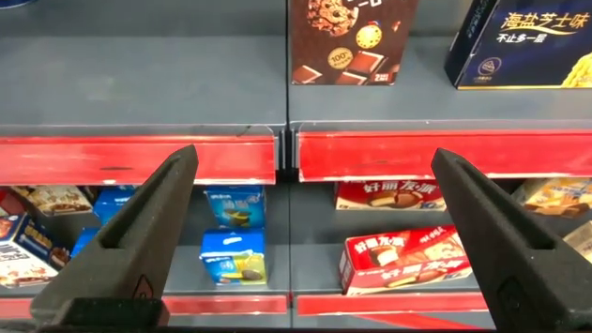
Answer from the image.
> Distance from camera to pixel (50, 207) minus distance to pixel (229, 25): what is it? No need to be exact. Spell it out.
two hundred eighty-three millimetres
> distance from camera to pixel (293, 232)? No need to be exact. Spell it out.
six hundred fifty-three millimetres
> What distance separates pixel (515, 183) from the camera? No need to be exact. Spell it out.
six hundred ninety-two millimetres
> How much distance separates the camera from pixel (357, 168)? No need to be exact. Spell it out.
two hundred fifty-nine millimetres
